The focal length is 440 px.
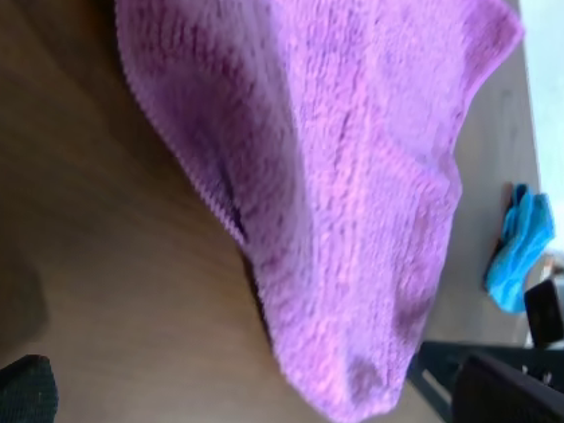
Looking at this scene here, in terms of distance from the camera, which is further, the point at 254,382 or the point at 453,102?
the point at 453,102

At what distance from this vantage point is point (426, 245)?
288 mm

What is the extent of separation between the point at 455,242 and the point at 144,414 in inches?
13.44

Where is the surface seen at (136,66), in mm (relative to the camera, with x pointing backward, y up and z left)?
(-109, 37, 37)

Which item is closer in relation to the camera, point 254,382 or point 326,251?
point 326,251

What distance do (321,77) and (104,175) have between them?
0.09 meters

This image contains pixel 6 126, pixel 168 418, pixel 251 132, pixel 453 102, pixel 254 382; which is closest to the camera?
pixel 6 126

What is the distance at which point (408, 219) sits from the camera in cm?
28.3

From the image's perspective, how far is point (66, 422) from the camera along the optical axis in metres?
0.12

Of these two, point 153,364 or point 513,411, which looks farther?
point 153,364

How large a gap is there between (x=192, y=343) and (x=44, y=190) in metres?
0.08

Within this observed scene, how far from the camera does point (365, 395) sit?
0.748 ft

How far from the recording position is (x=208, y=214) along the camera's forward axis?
0.484ft

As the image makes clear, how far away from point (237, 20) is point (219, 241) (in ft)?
0.24

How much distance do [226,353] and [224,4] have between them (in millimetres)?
122

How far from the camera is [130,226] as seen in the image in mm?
123

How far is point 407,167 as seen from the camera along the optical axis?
0.27 meters

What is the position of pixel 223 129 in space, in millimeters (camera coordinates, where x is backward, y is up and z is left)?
(-121, 23, 17)

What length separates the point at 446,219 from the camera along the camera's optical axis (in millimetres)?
296

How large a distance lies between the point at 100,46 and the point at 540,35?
563mm

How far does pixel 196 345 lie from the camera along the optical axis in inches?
6.01

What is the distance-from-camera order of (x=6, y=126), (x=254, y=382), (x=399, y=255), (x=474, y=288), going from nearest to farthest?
(x=6, y=126) → (x=254, y=382) → (x=399, y=255) → (x=474, y=288)

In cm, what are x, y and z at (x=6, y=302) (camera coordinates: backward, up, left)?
(-9.7, -2.2, 6.5)
